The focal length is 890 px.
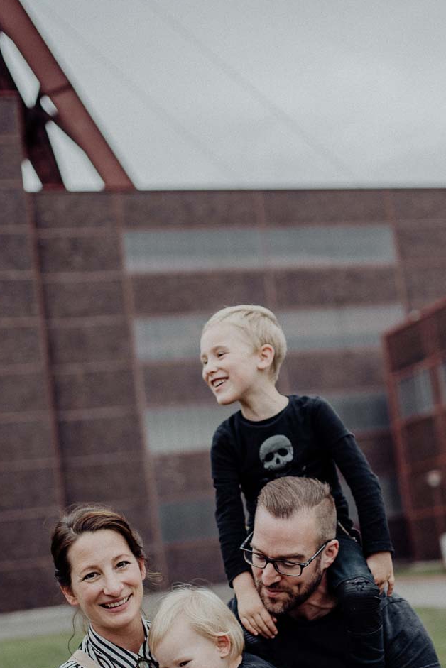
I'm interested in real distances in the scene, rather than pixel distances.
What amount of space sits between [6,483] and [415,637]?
35160 millimetres

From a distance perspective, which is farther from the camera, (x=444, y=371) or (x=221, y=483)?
(x=444, y=371)

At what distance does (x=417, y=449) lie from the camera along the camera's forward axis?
36.6m

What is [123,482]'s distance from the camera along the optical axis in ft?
125

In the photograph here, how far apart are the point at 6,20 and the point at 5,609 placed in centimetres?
2506

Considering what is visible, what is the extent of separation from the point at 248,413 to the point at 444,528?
32902mm

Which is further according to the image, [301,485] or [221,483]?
[221,483]

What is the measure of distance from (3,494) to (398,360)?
17.4 meters

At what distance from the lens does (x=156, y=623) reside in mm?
2258

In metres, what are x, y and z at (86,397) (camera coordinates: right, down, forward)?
(-5.85, 2.77, 38.50)

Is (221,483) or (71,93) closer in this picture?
(221,483)

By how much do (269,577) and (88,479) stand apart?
36.4 metres

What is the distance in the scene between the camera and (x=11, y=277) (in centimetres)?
3773

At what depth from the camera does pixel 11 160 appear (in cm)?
3901

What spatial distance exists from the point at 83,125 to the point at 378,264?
1487cm

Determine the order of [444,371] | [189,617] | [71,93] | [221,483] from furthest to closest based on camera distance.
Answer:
[71,93]
[444,371]
[221,483]
[189,617]

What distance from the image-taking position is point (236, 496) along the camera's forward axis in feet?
11.0

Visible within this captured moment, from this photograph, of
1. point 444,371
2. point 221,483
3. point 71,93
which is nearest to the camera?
point 221,483

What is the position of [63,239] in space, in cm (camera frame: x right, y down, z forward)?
(-691, -405, 3988)

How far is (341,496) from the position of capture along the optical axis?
3300mm

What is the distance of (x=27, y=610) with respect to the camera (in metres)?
35.4

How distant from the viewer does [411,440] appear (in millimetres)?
37018

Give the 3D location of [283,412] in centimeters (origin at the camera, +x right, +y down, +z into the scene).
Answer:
(23, 30, 340)
